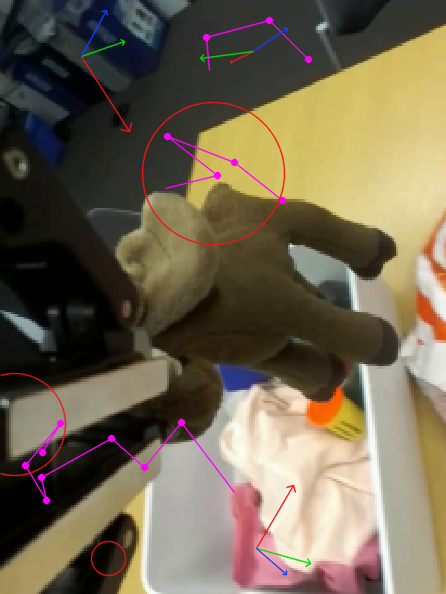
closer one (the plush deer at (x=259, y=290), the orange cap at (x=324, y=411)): plush deer
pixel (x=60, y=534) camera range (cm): 9
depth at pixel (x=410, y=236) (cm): 62
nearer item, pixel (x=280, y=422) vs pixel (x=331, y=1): pixel (x=280, y=422)
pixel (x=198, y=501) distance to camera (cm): 60
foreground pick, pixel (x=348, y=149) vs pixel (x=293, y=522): pixel (x=293, y=522)
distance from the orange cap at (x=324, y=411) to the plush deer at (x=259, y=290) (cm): 34
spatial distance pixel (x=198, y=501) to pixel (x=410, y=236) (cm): 45
